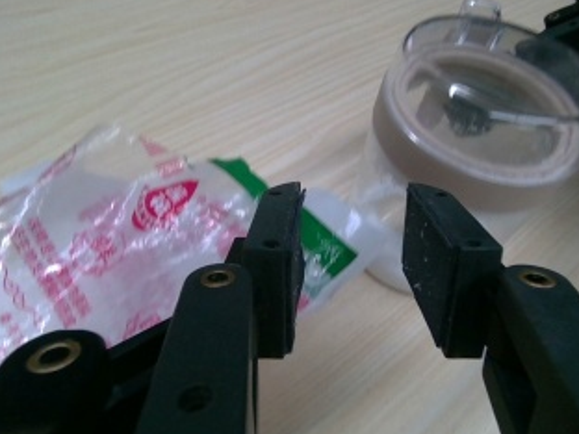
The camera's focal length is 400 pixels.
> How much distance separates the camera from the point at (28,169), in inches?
9.3 inches
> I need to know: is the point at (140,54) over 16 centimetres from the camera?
yep
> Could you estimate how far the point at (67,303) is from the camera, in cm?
15.0 centimetres
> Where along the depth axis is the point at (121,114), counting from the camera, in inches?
10.4 inches
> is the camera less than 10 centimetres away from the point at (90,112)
nope
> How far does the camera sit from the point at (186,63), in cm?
29.7 centimetres
